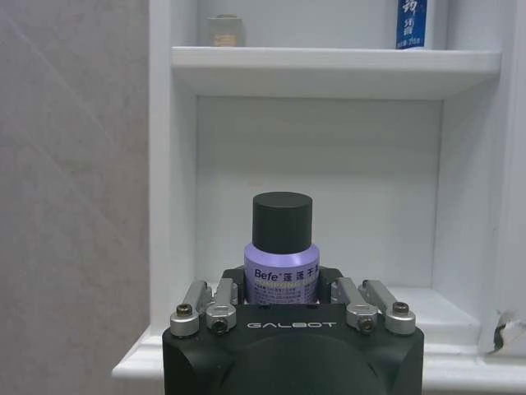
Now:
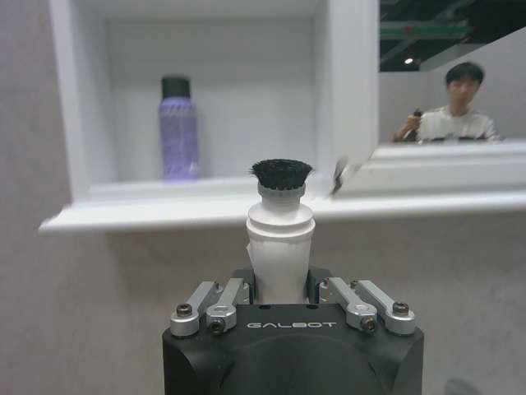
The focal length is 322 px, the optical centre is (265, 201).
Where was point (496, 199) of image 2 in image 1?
out of view
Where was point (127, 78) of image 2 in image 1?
[224, 154]
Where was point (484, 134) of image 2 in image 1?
out of view
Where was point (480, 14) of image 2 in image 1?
out of view
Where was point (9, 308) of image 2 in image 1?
out of view
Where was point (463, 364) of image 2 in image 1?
out of view
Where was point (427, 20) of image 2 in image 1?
out of view
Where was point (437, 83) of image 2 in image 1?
out of view
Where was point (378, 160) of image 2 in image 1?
out of view
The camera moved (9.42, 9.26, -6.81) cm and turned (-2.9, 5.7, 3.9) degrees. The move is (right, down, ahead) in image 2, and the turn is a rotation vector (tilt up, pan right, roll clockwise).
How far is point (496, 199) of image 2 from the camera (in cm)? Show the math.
In image 1: out of view, so can't triangulate
Estimated depth ≈ 34.9 cm
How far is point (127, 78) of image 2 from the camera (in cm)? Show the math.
In image 1: (224, 154)
Lens distortion: small
Corrected for the turn = (224, 154) rotated by (2.9, -5.7, -3.9) degrees = (187, 140)
Shift in y = 140 − 78 = 62 px
Pixels from centre = 140 − 201 = -61 px
Depth = (focal length × move down − pixels from centre × move ahead) ÷ shift = (322 × 9.26 − (-61) × (-6.81)) ÷ 62 = (2981.72 − 415.41) ÷ 62 = 2566.31 ÷ 62 = 41.4 cm
